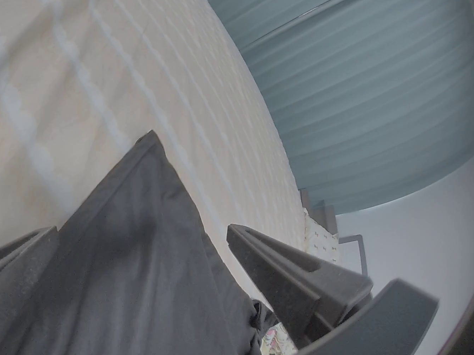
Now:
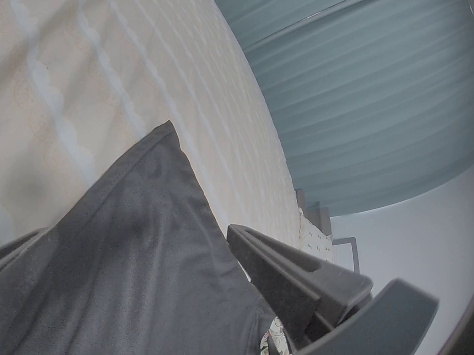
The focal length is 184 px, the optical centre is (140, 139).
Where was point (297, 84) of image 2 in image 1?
[297, 82]
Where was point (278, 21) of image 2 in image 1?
[274, 19]
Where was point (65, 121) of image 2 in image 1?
[39, 148]
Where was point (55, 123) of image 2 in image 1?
[28, 151]
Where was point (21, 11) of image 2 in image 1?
out of view
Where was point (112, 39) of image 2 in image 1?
[94, 51]
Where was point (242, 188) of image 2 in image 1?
[243, 198]
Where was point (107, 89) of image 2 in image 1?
[87, 107]
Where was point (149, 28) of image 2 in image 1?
[136, 35]
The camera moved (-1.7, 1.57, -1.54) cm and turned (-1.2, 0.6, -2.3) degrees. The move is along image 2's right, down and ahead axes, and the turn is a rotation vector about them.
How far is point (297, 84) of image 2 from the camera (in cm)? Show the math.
Match in image 1: (297, 82)
Lens distortion: too large to triangulate
Depth ~ 103.0 cm
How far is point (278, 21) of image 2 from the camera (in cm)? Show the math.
Match in image 1: (274, 19)
Lens distortion: too large to triangulate
Depth ~ 92.8 cm
